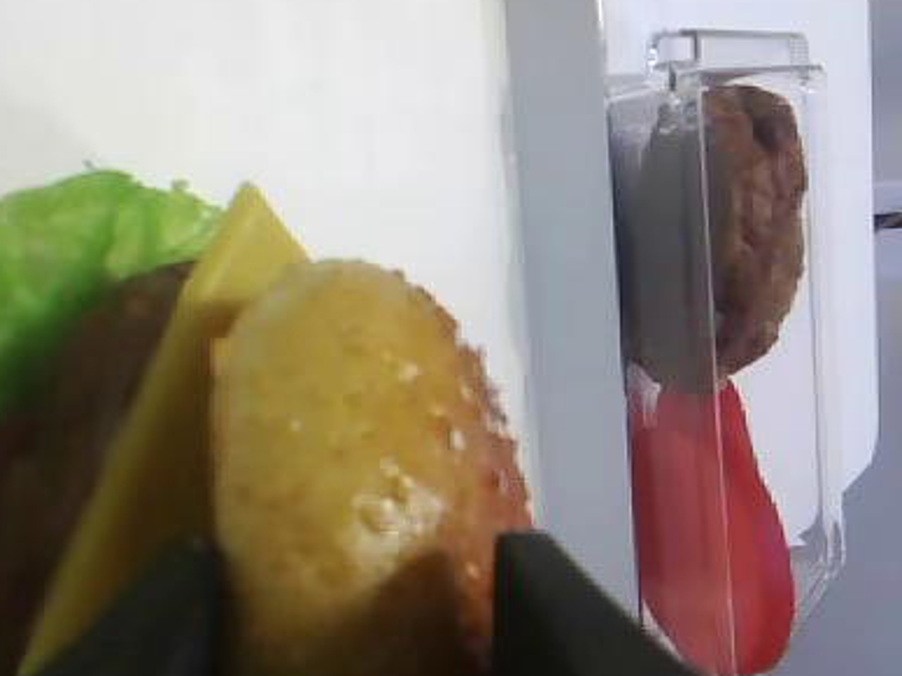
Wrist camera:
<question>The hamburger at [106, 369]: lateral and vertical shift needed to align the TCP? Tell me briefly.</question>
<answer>Go 2.8 cm left and 2.5 cm up.</answer>
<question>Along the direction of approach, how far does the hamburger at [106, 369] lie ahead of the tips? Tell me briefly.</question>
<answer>About 2.1 cm, forward only.</answer>
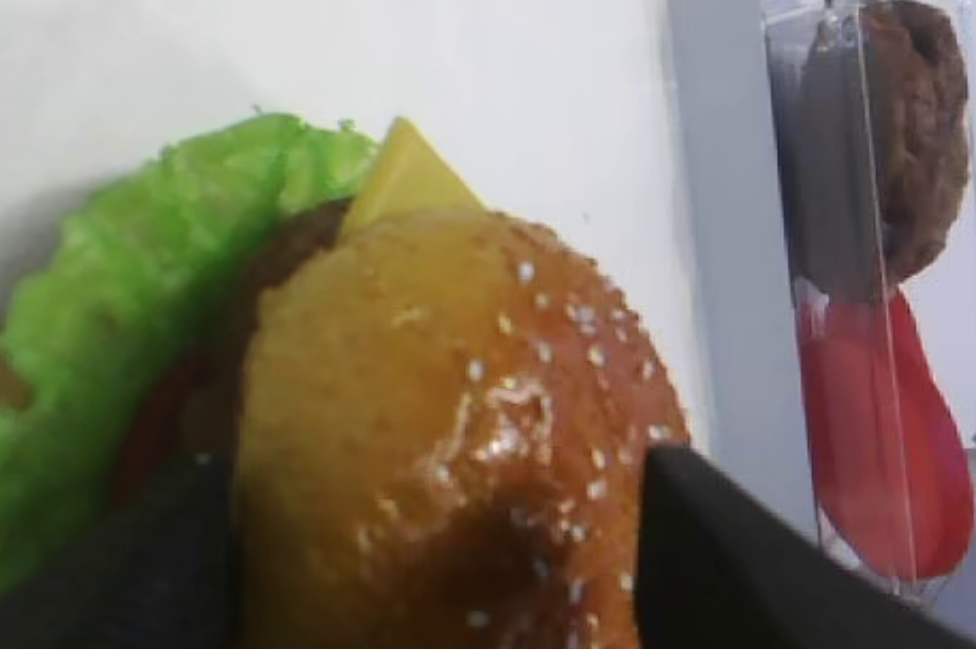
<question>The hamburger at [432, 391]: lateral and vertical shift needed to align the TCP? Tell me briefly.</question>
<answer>Go 0.1 cm left and 2.2 cm up.</answer>
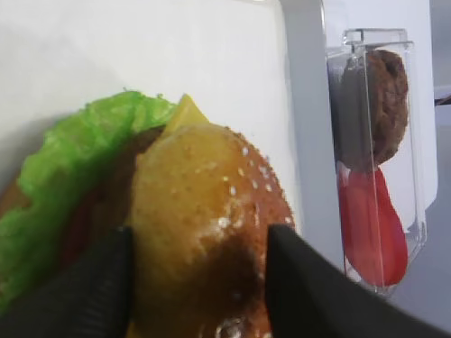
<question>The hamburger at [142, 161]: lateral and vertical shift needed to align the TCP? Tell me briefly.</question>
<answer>Go 1.6 cm left and 2.9 cm up.</answer>
